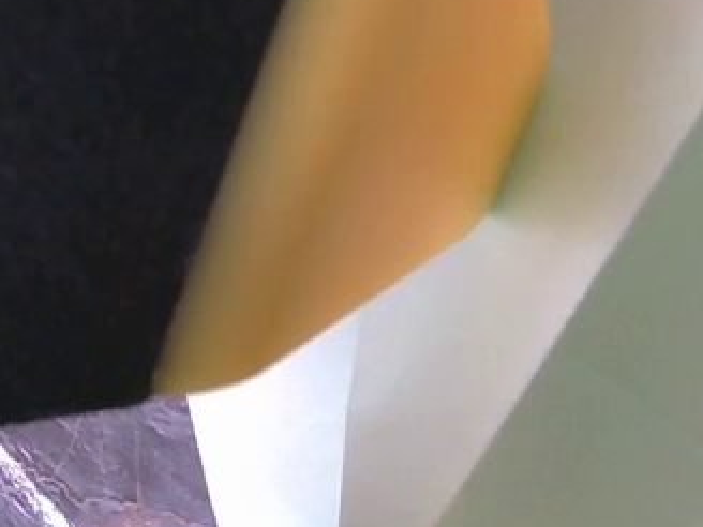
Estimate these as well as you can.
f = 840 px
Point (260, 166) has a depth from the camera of 3.8 cm.
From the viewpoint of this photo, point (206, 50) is 3.5 cm away.
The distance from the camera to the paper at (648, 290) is 8.7 cm.
